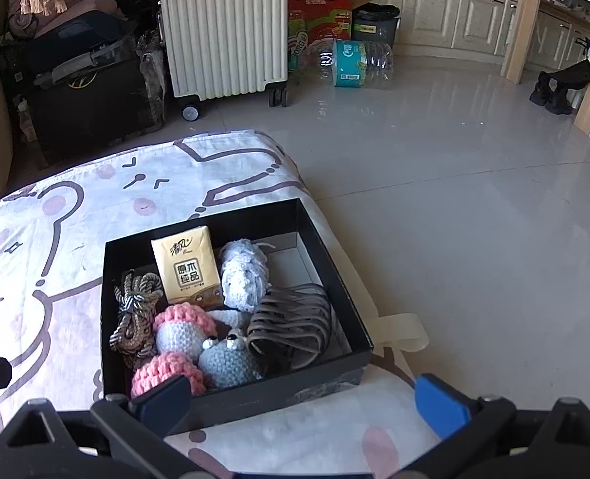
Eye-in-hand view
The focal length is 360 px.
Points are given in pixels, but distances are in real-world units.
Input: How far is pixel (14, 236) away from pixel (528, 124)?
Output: 156.3 centimetres.
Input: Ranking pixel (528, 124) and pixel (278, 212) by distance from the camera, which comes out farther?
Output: Pixel (528, 124).
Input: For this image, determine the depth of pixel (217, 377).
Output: 24.1 centimetres.
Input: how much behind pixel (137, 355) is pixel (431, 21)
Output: 122.1 centimetres.
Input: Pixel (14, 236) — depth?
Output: 43.6 centimetres.
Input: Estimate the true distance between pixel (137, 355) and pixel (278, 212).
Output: 19.1 centimetres.
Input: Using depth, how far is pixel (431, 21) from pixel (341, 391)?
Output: 183.2 centimetres.
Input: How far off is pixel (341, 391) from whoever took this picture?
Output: 28.5 centimetres.
